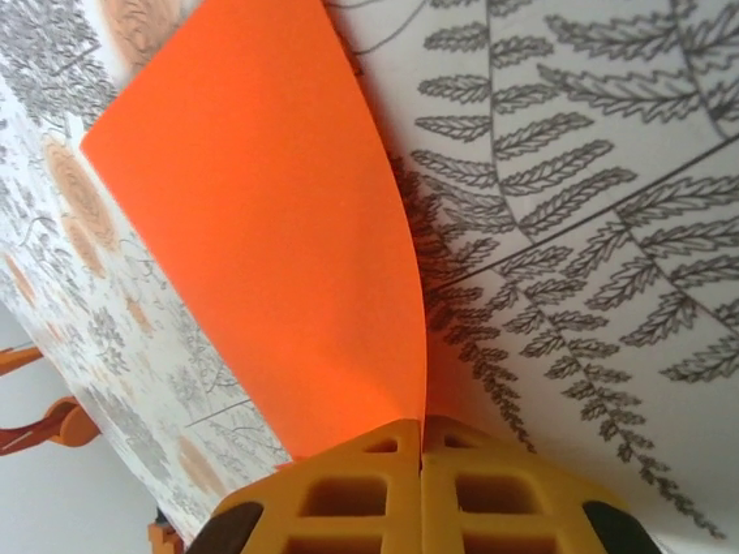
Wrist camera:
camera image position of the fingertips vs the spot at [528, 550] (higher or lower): higher
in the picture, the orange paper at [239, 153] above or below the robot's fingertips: above
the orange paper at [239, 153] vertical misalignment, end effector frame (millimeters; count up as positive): 47
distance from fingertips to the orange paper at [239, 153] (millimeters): 63
